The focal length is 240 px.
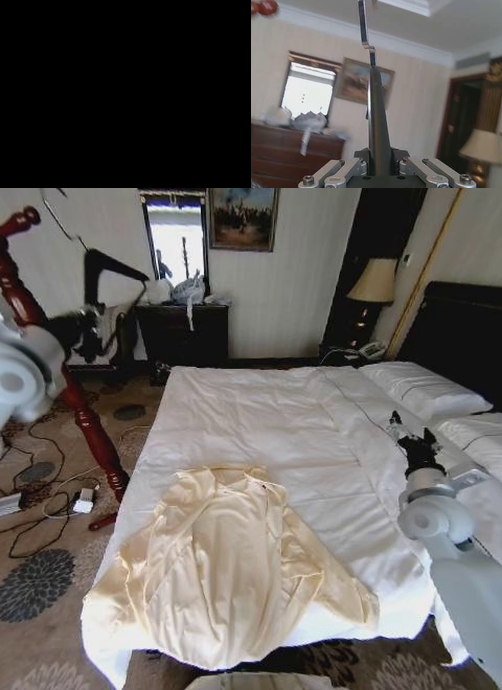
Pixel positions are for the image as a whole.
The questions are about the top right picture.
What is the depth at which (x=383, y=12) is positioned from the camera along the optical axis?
2950 mm

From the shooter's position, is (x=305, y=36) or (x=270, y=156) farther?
(x=305, y=36)

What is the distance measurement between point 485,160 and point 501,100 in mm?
808

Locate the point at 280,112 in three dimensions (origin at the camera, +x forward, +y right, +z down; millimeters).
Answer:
(2954, -1232, 237)

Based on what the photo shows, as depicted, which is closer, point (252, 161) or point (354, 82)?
point (252, 161)

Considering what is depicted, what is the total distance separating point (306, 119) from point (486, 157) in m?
2.112

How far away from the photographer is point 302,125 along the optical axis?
2.911 m

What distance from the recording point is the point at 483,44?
330.6 centimetres

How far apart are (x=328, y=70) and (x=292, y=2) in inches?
40.16

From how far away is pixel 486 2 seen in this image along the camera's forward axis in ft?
7.598

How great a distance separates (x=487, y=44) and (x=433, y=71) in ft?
3.112

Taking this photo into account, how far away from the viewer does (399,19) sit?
306.7cm

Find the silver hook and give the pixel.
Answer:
[365,15]

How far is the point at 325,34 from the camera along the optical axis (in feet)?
11.395

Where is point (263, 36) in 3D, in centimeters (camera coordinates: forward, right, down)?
(323.7, -157.8, -80.2)

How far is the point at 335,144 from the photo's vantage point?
2956mm

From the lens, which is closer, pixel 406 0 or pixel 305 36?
pixel 406 0

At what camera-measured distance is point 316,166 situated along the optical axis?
287.3 cm
